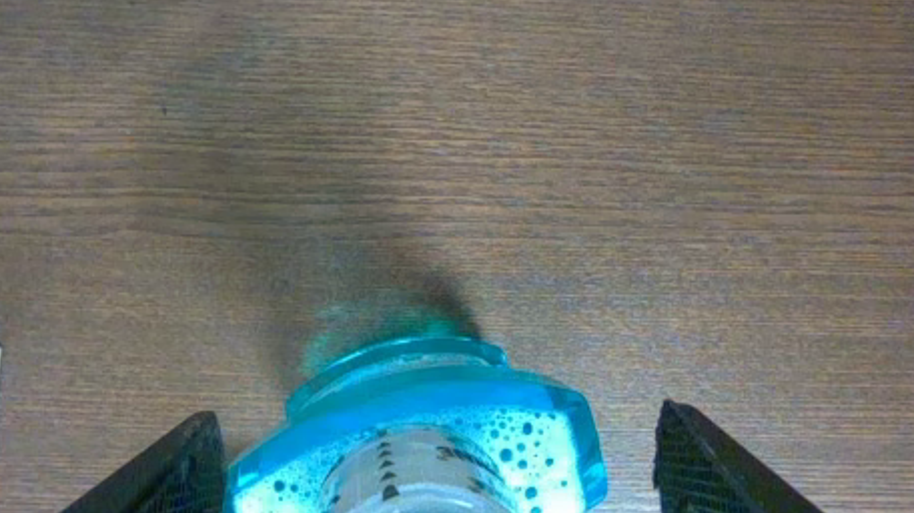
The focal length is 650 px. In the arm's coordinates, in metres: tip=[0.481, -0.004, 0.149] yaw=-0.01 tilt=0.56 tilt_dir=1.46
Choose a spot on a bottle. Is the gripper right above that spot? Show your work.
Bottle: pixel (429, 469)
Going straight down, the gripper lands at: (415, 449)
Error right in the image ≈ 0.002 m
Error up in the image ≈ -0.002 m
Image right, in the arm's axes = (cos(yaw), sin(yaw)) = (cos(-0.01), sin(-0.01)) = (1.000, -0.010)
Image up, in the arm's axes = (-sin(yaw), cos(yaw)) = (0.010, 1.000)
Move = error right * image right + error up * image up = 0.002 * (1.000, -0.010) + (-0.002) * (0.010, 1.000) = (0.002, -0.002) m
New position = tip + move = (0.481, -0.004) + (0.002, -0.002) = (0.483, -0.006) m
Length of the move = sqrt(0.002^2 + (-0.002)^2) = 0.003 m
Lined up (within 0.02 m)? 0.003 < 0.02, so yes
